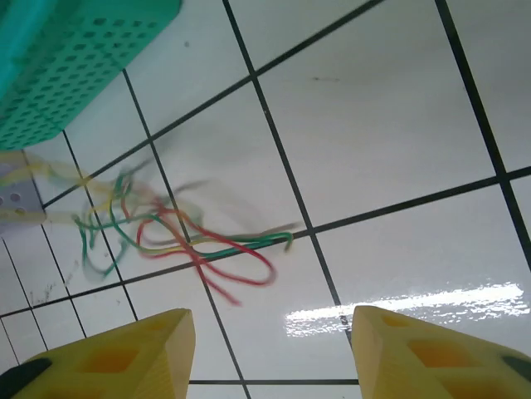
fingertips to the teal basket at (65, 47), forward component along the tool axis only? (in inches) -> Roughly 4.6 in ahead of the tips.
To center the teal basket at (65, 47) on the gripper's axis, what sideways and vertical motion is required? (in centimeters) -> Move the gripper 10.6 cm left and 6.9 cm up.
